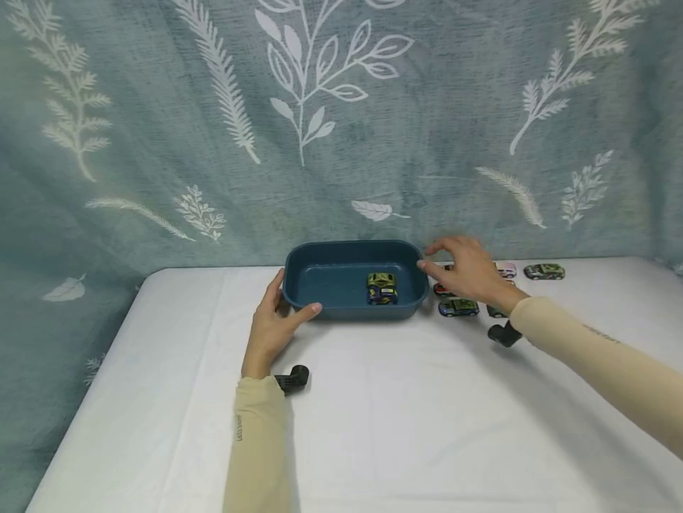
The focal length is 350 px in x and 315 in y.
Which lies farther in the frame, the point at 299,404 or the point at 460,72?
the point at 299,404

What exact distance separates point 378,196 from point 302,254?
0.22m

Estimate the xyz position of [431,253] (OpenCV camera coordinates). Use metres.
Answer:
(0.152, -0.007, 0.612)

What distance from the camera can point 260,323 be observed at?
538 mm

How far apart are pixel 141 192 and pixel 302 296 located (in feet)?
1.11

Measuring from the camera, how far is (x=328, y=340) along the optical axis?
1.928 ft

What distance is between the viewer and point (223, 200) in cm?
57.1

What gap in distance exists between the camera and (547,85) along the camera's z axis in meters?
0.43

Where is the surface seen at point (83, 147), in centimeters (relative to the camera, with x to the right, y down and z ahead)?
(-37.1, -17.5, 48.4)

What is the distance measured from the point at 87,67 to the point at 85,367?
0.51 meters

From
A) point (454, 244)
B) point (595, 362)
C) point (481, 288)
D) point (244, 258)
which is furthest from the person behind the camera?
point (244, 258)

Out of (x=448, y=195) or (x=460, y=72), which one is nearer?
(x=460, y=72)

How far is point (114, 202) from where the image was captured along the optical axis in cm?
56.3

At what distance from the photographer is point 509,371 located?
54.0 cm

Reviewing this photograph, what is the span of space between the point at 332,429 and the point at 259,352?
0.506 ft

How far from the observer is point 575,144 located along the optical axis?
0.51 m

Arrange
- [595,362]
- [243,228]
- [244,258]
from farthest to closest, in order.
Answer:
[244,258] → [243,228] → [595,362]

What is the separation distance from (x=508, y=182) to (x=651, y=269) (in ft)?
1.20

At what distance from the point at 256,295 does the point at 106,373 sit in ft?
0.93

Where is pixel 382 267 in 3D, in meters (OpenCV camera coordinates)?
(0.079, 0.023, 0.690)

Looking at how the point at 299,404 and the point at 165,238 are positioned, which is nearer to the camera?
the point at 299,404

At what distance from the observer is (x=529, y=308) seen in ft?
1.47

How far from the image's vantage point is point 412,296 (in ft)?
2.10
